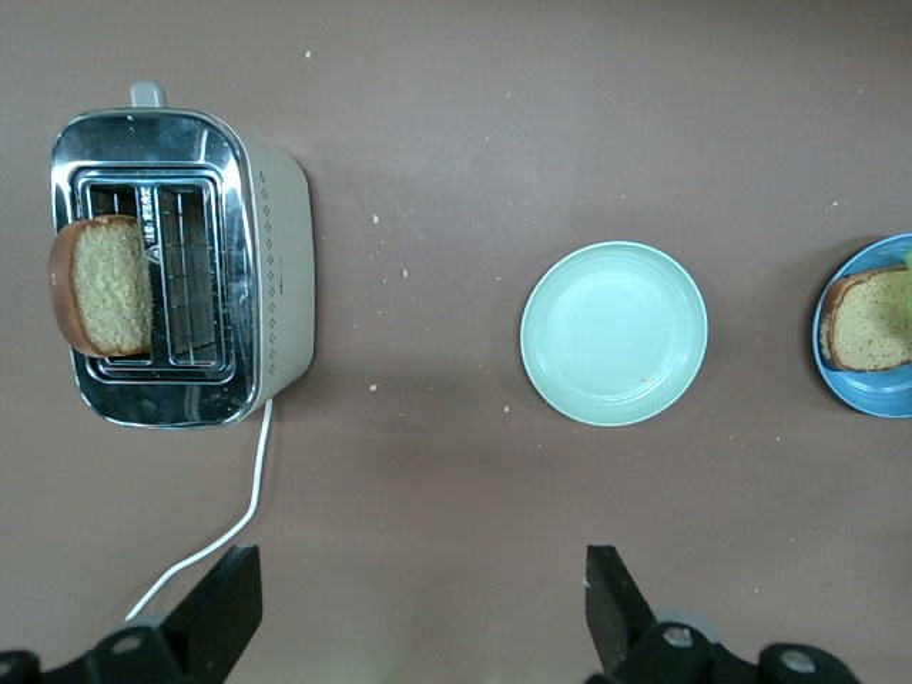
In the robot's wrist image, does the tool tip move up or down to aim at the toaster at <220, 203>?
up

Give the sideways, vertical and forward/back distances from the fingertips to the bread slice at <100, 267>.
25.0cm left, 10.0cm up, 24.1cm forward

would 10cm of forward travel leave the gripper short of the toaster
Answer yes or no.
yes

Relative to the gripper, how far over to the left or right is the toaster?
17.0cm left

